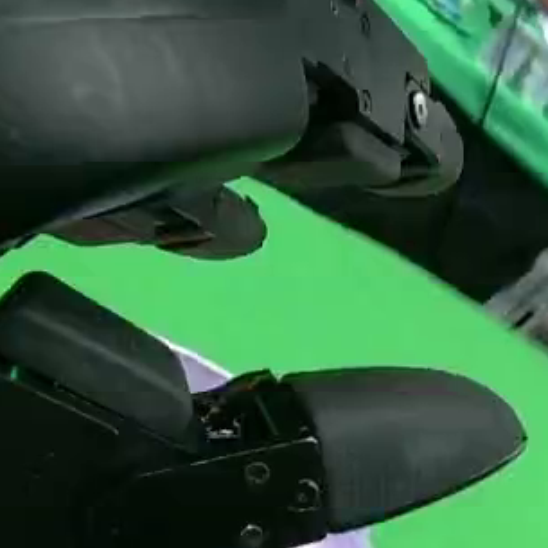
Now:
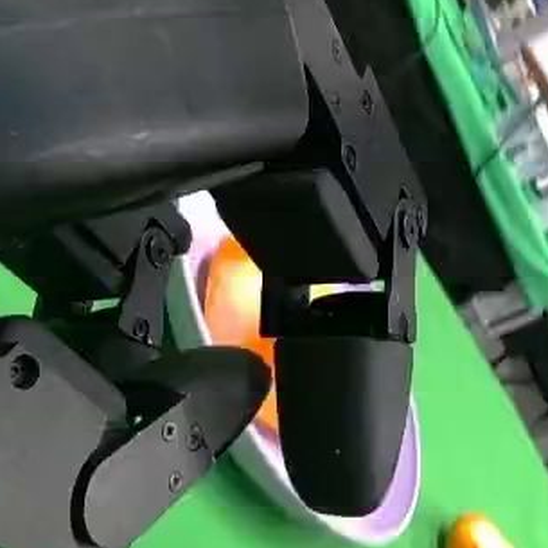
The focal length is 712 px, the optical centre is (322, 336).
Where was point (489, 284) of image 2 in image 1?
out of view
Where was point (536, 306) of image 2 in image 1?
out of view
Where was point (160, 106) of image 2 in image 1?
on the gripper
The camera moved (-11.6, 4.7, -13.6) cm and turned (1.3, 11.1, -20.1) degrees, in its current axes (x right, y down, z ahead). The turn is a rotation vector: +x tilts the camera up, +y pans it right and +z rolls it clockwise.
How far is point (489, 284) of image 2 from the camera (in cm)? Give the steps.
Same point in image 1: out of view, so can't triangulate
Estimated depth ≈ 109.8 cm
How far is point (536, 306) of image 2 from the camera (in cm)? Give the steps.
Same point in image 1: out of view, so can't triangulate
Estimated depth ≈ 110.2 cm
